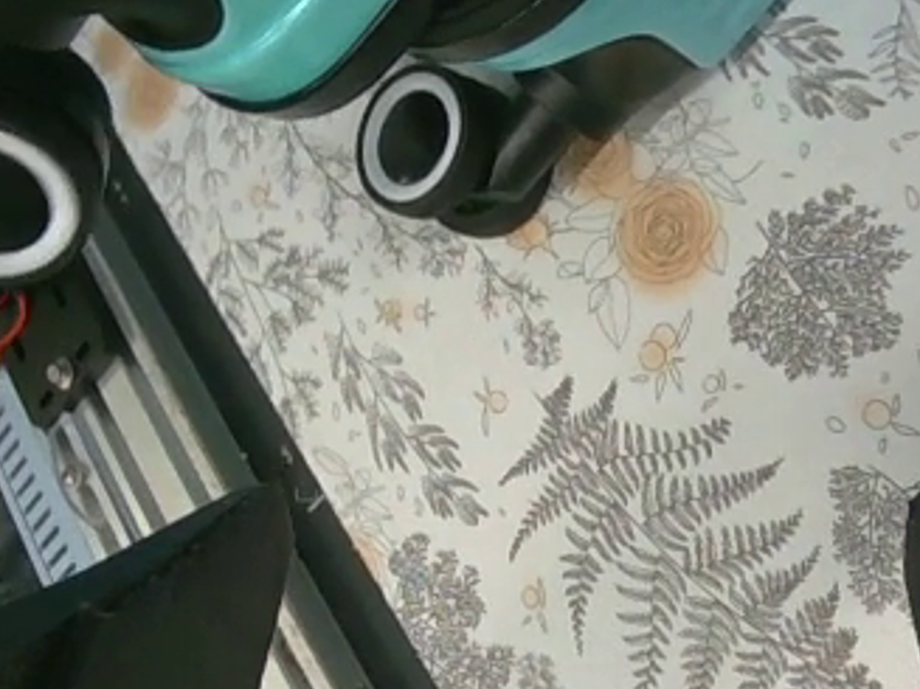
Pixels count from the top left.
Query: Tell me how far the end effector's fingertips are from the black caster wheel at pixel (434, 125). A rough figure will do.
Result: 26 centimetres in a straight line.
